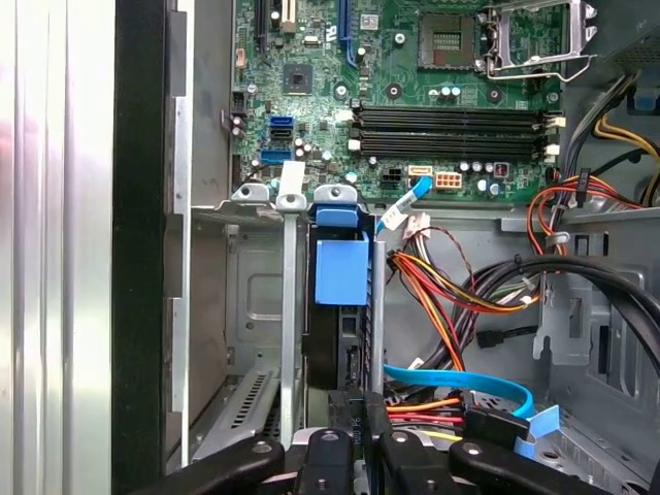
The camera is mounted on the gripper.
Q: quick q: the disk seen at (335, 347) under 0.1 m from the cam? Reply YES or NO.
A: NO
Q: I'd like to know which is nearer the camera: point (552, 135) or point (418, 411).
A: point (418, 411)
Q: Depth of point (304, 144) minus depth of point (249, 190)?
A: 0.141 m
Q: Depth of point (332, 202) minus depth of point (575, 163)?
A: -0.137 m
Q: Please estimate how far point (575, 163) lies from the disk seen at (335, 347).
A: 0.245 m
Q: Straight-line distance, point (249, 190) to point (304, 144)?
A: 0.152 m
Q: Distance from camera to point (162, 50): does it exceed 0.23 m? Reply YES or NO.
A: NO
